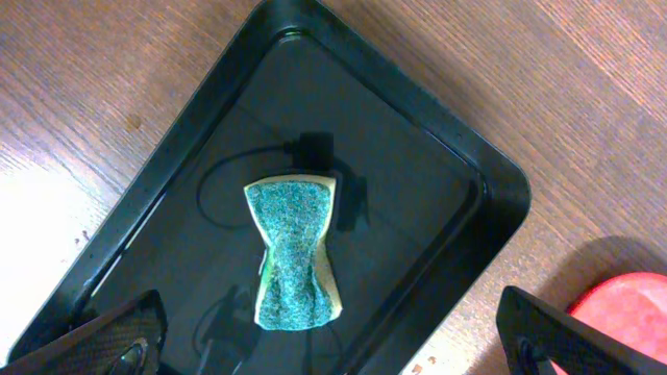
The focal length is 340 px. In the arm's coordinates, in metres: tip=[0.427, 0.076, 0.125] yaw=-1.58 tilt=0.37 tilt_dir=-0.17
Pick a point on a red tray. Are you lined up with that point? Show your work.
Red tray: pixel (625, 302)
Going straight down, the gripper lands at: (320, 230)
Error right in the image ≈ 0.229 m
Error up in the image ≈ -0.061 m
Image right, in the arm's axes = (cos(yaw), sin(yaw)) = (cos(-1.58), sin(-1.58)) = (-0.009, -1.000)
Image up, in the arm's axes = (-sin(yaw), cos(yaw)) = (1.000, -0.009)
Move = error right × image right + error up × image up = 0.229 × (-0.009, -1.000) + (-0.061) × (1.000, -0.009) = (-0.063, -0.228) m
New position = tip + move = (0.427, 0.076) + (-0.063, -0.228) = (0.364, -0.152) m
Distance to move = √((-0.063)² + (-0.228)²) = 0.237 m
Lined up (within 0.02 m)? 0.237 ≥ 0.02, so no
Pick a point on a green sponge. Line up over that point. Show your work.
Green sponge: pixel (296, 252)
Going straight down, the gripper lands at: (320, 230)
Error right in the image ≈ -0.014 m
Error up in the image ≈ -0.012 m
Image right, in the arm's axes = (cos(yaw), sin(yaw)) = (cos(-1.58), sin(-1.58)) = (-0.009, -1.000)
Image up, in the arm's axes = (-sin(yaw), cos(yaw)) = (1.000, -0.009)
Move = error right × image right + error up × image up = -0.014 × (-0.009, -1.000) + (-0.012) × (1.000, -0.009) = (-0.012, 0.014) m
New position = tip + move = (0.427, 0.076) + (-0.012, 0.014) = (0.415, 0.090) m
Distance to move = √((-0.012)² + 0.014²) = 0.018 m
Already lined up (within 0.02 m)? 0.018 < 0.02, so yes
